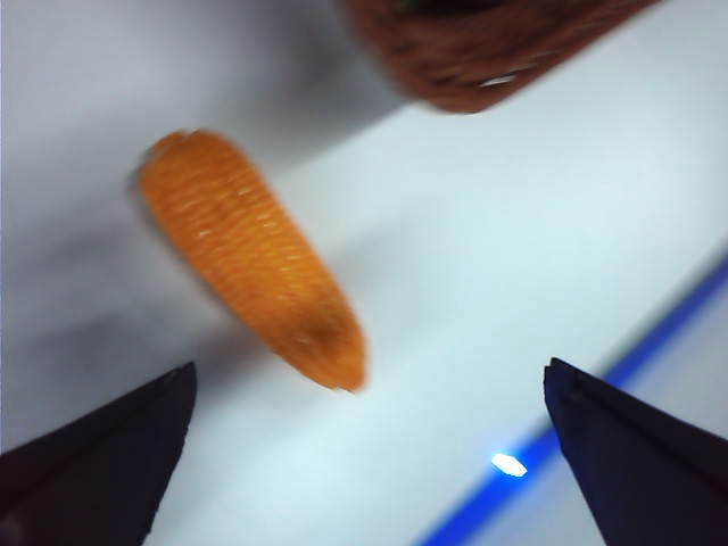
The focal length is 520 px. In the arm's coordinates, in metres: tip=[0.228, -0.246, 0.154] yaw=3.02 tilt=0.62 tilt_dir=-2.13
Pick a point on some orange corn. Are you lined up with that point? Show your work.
Orange corn: pixel (208, 198)
Going straight down, the gripper lands at: (313, 378)
Gap right in the image ~ -0.045 m
Gap up in the image ~ 0.069 m
Image right, in the arm's axes = (cos(yaw), sin(yaw)) = (cos(3.02), sin(3.02)) = (-0.993, 0.121)
Image up, in the arm's axes = (-sin(yaw), cos(yaw)) = (-0.121, -0.993)
Move = gap right * image right + gap up * image up = -0.045 * (-0.993, 0.121) + 0.069 * (-0.121, -0.993) = (0.036, -0.074) m
Goal = tip + move = (0.228, -0.246) + (0.036, -0.074) = (0.264, -0.320) m
Length of the move = sqrt(0.036**2 + (-0.074)**2) = 0.082 m
Lined up (within 0.02 m)? 0.082 >= 0.02, so no
